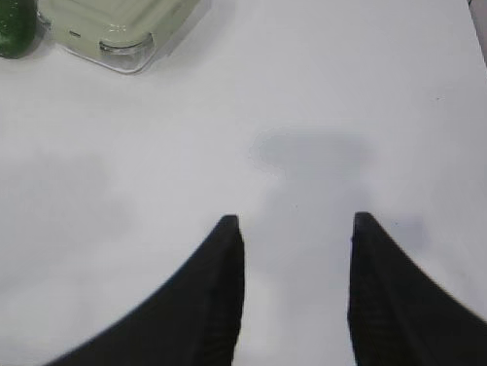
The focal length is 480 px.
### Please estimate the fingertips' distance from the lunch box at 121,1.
353 mm

